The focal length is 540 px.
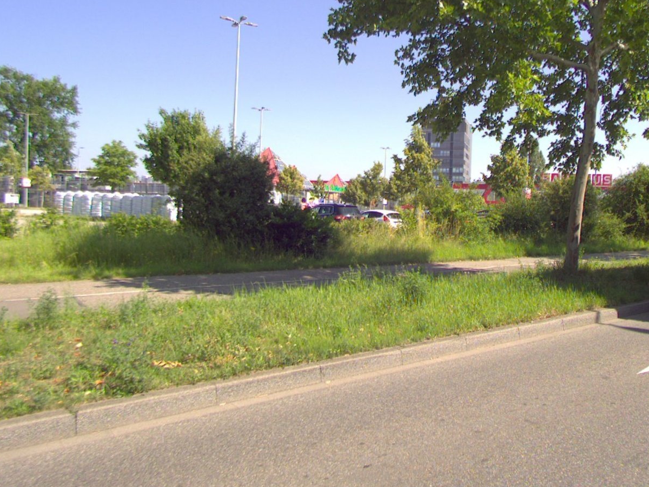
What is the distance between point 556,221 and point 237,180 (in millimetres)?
13455

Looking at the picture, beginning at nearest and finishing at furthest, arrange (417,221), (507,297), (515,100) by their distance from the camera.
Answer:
(507,297), (515,100), (417,221)

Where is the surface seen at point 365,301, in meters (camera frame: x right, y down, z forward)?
(0.61, 0.82, 7.93)

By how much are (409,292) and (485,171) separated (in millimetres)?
28489

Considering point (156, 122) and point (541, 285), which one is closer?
point (541, 285)

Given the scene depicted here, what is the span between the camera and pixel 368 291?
8.03 meters

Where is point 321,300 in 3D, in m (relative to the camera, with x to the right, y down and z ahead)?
(-0.03, 0.77, 7.77)

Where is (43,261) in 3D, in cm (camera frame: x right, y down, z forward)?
(-594, 35, 1211)

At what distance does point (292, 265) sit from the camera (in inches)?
554

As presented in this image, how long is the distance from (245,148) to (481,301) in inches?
407

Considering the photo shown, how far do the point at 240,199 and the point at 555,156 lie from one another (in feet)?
27.4

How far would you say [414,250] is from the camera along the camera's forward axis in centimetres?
1695

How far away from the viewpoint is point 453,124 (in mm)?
11870

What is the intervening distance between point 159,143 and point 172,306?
28.1 meters

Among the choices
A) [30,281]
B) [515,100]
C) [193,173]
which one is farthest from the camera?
[193,173]

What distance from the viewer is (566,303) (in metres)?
7.59

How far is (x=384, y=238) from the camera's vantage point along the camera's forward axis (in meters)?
17.8

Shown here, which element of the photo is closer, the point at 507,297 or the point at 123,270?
the point at 507,297

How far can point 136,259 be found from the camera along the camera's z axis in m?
13.1

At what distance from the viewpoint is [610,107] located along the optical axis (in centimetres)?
1230

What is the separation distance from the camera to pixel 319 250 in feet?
51.4

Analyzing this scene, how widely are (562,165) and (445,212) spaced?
7219mm

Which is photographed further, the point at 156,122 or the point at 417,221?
the point at 156,122
